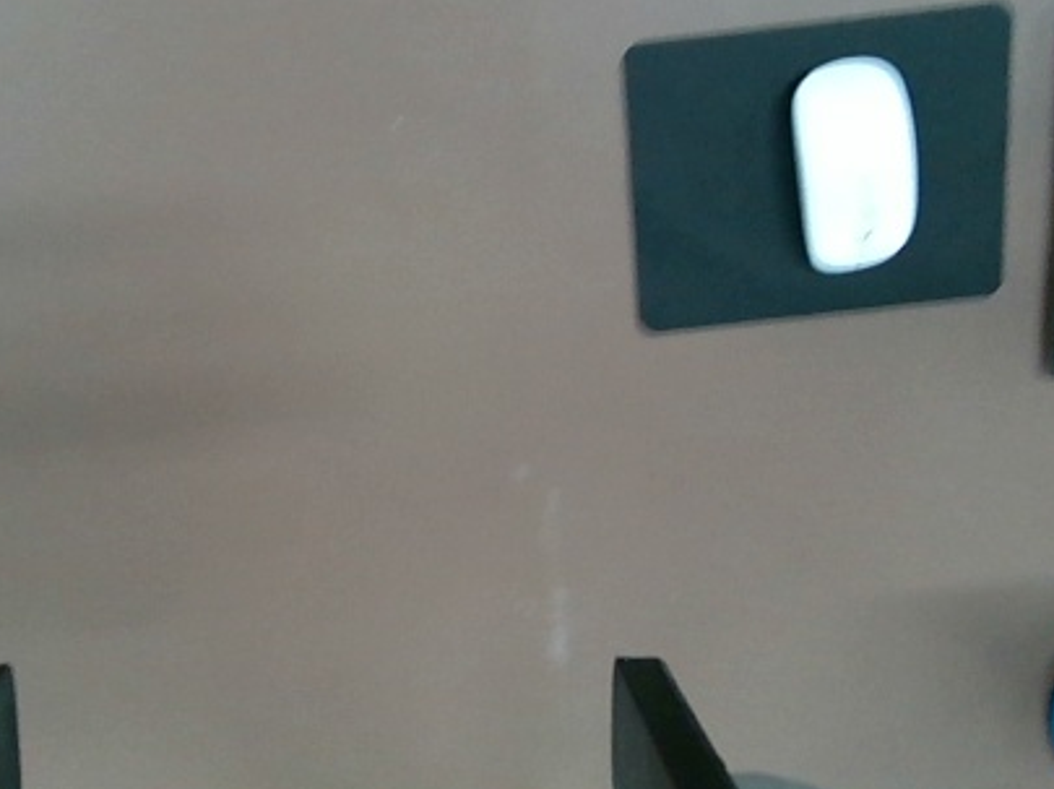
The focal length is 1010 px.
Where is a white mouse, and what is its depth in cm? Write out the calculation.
Pixel: (852, 110)
Endpoints: (845, 58), (868, 267)
Span in the image = √((868 - 845)² + (267 - 58)²) = 210 px
Real span ≈ 11.4 cm
Depth = focal length × real span / span in the image = 1010 × 11.4 / 210 = 54.8 cm
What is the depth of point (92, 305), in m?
0.573
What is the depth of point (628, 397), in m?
0.587
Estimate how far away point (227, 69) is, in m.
0.536
